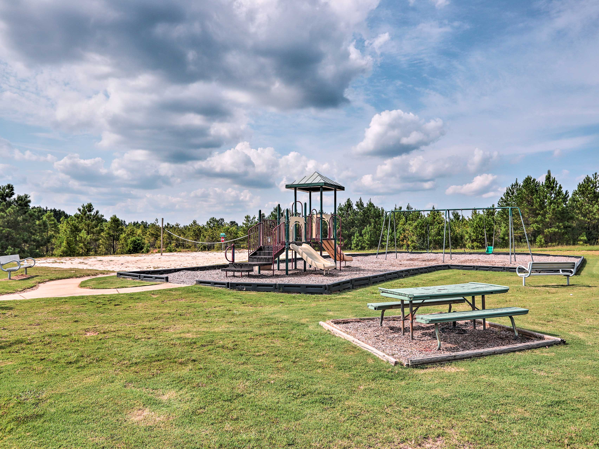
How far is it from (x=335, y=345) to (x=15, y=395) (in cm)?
373

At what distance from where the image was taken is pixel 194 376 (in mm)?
4344

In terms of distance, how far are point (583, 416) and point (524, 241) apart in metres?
44.7

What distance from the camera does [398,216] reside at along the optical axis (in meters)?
46.5

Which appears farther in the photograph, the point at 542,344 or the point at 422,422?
the point at 542,344

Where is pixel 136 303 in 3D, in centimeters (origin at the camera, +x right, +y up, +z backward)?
(-392, -190, -920)

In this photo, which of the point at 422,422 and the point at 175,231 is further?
the point at 175,231

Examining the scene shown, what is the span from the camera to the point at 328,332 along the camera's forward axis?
243 inches

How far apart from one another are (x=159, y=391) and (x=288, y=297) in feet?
20.7

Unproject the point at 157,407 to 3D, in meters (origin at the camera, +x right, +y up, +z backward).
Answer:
(-1.35, -1.74, -3.65)

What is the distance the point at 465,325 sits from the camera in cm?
673

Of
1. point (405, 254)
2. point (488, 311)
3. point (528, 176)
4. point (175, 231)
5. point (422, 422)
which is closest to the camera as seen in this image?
point (422, 422)

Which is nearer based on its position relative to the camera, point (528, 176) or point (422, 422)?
point (422, 422)

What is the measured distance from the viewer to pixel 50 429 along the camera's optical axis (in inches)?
130

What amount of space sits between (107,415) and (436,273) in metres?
14.7

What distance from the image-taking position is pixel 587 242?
40.5 meters

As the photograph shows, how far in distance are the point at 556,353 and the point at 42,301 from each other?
10.6 metres

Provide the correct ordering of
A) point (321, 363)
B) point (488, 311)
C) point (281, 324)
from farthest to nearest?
point (281, 324) → point (488, 311) → point (321, 363)

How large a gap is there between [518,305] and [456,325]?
2.91m

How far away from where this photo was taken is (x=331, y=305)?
887 centimetres

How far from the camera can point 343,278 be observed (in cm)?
1378

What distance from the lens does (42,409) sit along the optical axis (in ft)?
11.9

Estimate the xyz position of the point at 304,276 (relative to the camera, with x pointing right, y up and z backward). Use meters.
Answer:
(0.18, -2.01, -14.72)
